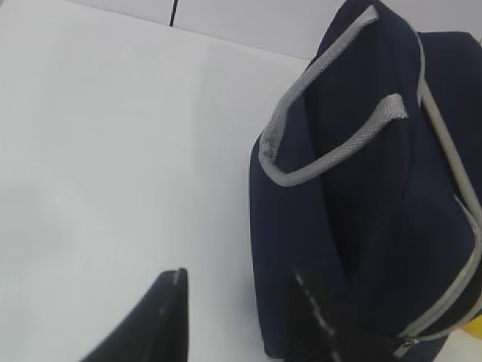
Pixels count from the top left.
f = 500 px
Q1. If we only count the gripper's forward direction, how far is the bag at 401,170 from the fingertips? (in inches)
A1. I'd say 6.0 inches.

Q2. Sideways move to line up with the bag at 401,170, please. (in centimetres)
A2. Close to 8.9 centimetres right.

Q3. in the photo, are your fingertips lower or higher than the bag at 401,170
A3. In the photo, the fingertips appear lower than the bag at 401,170.

